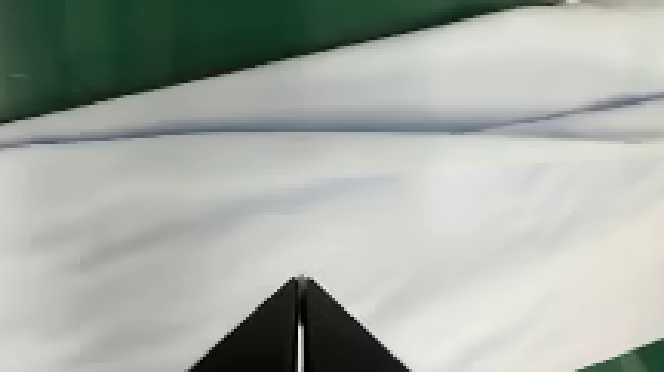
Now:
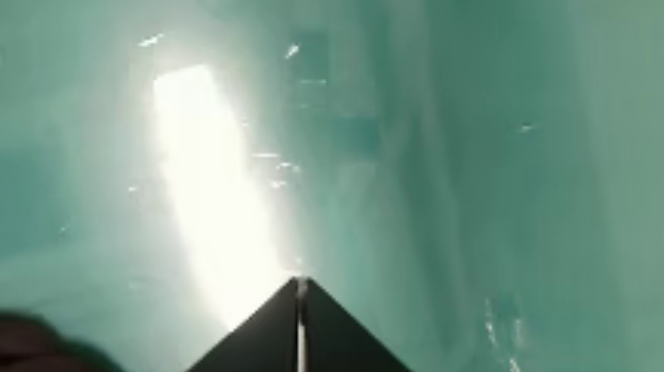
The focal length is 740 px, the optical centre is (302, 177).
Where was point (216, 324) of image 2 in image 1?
out of view
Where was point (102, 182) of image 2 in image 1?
out of view
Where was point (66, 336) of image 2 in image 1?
out of view
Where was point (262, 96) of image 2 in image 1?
out of view
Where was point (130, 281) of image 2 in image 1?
out of view
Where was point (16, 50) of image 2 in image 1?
out of view
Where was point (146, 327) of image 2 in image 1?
out of view
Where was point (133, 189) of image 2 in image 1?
out of view
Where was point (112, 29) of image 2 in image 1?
out of view
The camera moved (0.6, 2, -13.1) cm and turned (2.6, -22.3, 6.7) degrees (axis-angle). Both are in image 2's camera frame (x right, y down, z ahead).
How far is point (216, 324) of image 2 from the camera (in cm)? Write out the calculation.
In image 1: out of view, so can't triangulate
Depth ≈ 42.9 cm
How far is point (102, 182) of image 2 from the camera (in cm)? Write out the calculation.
In image 1: out of view, so can't triangulate
Depth ≈ 41.8 cm
